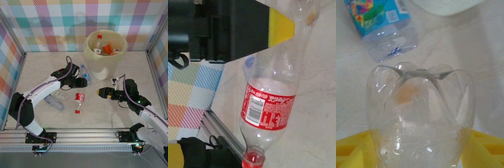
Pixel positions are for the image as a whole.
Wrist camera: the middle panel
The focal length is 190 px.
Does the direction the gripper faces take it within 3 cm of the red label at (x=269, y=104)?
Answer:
No.
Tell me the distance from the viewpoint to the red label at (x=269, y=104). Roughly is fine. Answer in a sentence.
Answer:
The camera's distance to the red label at (x=269, y=104) comes out to 21 cm.
